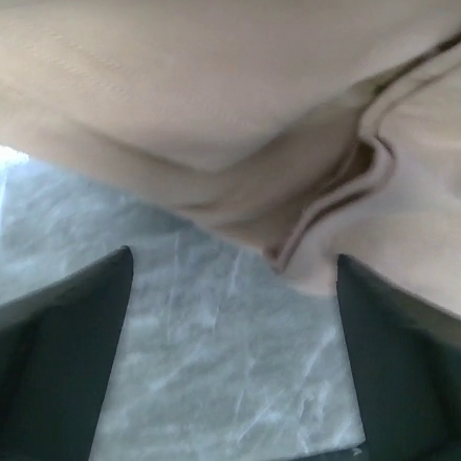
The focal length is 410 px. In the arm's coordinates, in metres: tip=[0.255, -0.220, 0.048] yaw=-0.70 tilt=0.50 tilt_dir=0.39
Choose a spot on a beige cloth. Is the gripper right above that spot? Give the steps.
Beige cloth: pixel (17, 49)
Where the gripper would land: (221, 228)
Offset right in the picture ≈ -0.067 m
Offset up in the picture ≈ 0.070 m
Picture right, in the arm's axes = (cos(yaw), sin(yaw)) = (cos(-0.70), sin(-0.70)) = (0.765, -0.644)
Picture up, in the arm's axes = (-sin(yaw), cos(yaw)) = (0.644, 0.765)
Move = offset right * picture right + offset up * picture up = -0.067 * (0.765, -0.644) + 0.070 * (0.644, 0.765) = (-0.006, 0.097) m
Target = tip + move = (0.255, -0.220) + (-0.006, 0.097) = (0.249, -0.123) m
Distance to move = sqrt((-0.006)^2 + 0.097^2) = 0.097 m
Lined up (within 0.02 m)? 0.097 >= 0.02, so no
